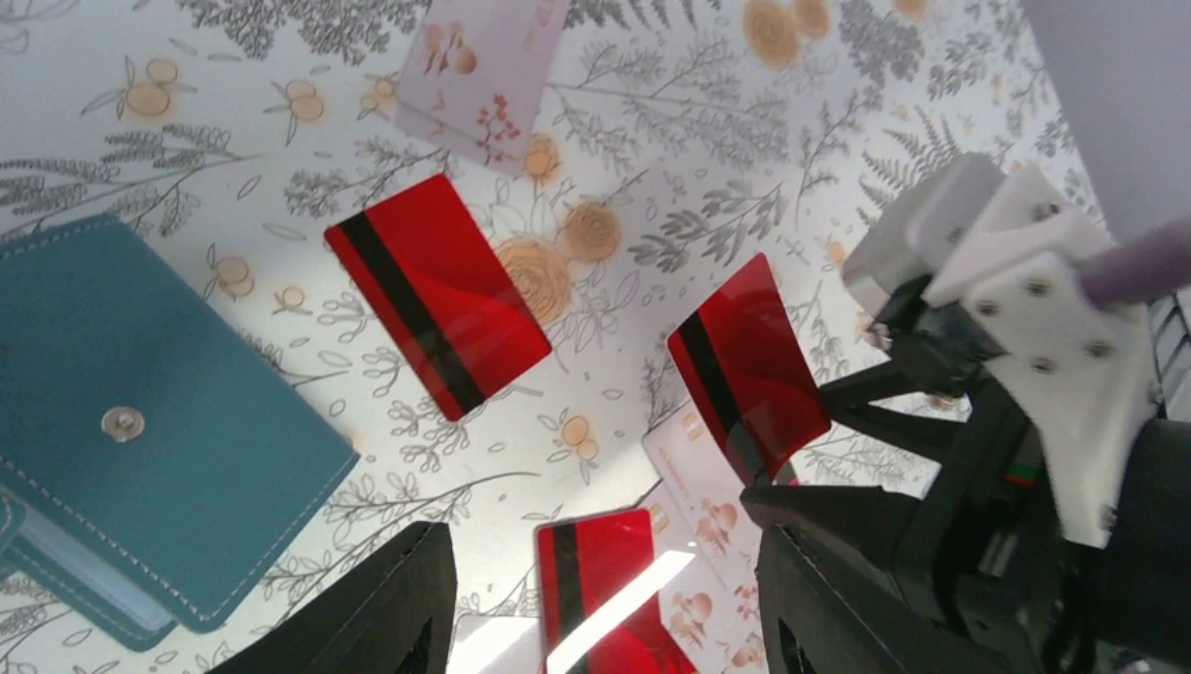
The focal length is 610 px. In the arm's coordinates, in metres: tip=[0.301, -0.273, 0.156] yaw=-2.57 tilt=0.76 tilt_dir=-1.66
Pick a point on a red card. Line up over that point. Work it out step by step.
Red card: at (410, 246)
Spot straight below the gripper: (409, 478)
Error right in the image ~ -0.002 m
Error up in the image ~ 0.087 m
Image right, in the arm's axes = (cos(yaw), sin(yaw)) = (cos(-2.57), sin(-2.57)) = (-0.841, -0.541)
Image up, in the arm's axes = (-sin(yaw), cos(yaw)) = (0.541, -0.841)
Move = error right * image right + error up * image up = -0.002 * (-0.841, -0.541) + 0.087 * (0.541, -0.841) = (0.049, -0.072) m
New position = tip + move = (0.301, -0.273) + (0.049, -0.072) = (0.350, -0.345) m
Length of the move = sqrt(0.049**2 + (-0.072)**2) = 0.087 m
Lined up already (within 0.02 m)? 0.087 >= 0.02, so no
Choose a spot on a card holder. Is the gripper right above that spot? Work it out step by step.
Card holder: at (176, 462)
Spot straight below the gripper: (409, 478)
Error right in the image ~ -0.069 m
Error up in the image ~ 0.011 m
Image right, in the arm's axes = (cos(yaw), sin(yaw)) = (cos(-2.57), sin(-2.57)) = (-0.841, -0.541)
Image up, in the arm's axes = (-sin(yaw), cos(yaw)) = (0.541, -0.841)
Move = error right * image right + error up * image up = -0.069 * (-0.841, -0.541) + 0.011 * (0.541, -0.841) = (0.064, 0.028) m
New position = tip + move = (0.301, -0.273) + (0.064, 0.028) = (0.365, -0.245) m
Length of the move = sqrt(0.064**2 + 0.028**2) = 0.070 m
Lined up (within 0.02 m)? 0.070 >= 0.02, so no
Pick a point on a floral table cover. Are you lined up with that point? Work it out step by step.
Floral table cover: at (746, 118)
Spot straight below the gripper: (409, 478)
Error right in the image ~ 0.170 m
Error up in the image ~ 0.179 m
Image right, in the arm's axes = (cos(yaw), sin(yaw)) = (cos(-2.57), sin(-2.57)) = (-0.841, -0.541)
Image up, in the arm's axes = (-sin(yaw), cos(yaw)) = (0.541, -0.841)
Move = error right * image right + error up * image up = 0.170 * (-0.841, -0.541) + 0.179 * (0.541, -0.841) = (-0.046, -0.243) m
New position = tip + move = (0.301, -0.273) + (-0.046, -0.243) = (0.255, -0.516) m
Length of the move = sqrt((-0.046)**2 + (-0.243)**2) = 0.247 m
Lined up (within 0.02 m)? 0.247 >= 0.02, so no
